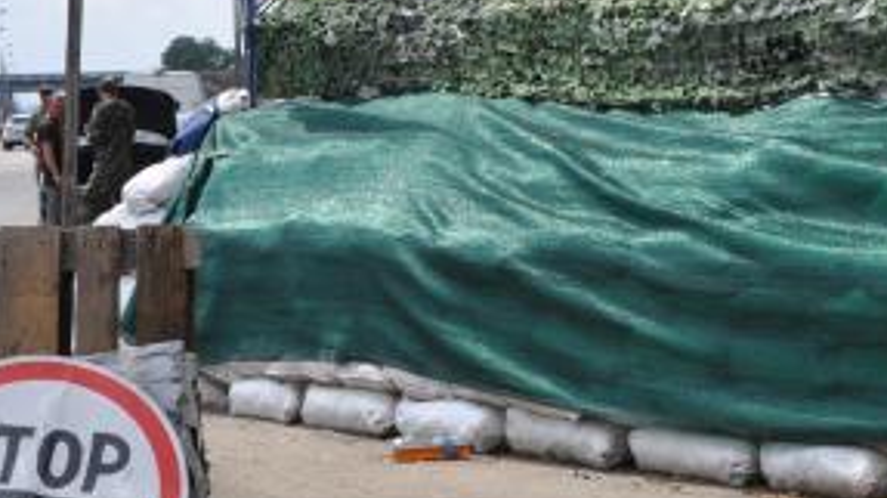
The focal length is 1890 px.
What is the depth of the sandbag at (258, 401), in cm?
998.4
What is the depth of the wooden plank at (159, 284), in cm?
471.5
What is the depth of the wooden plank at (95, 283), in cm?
466.0
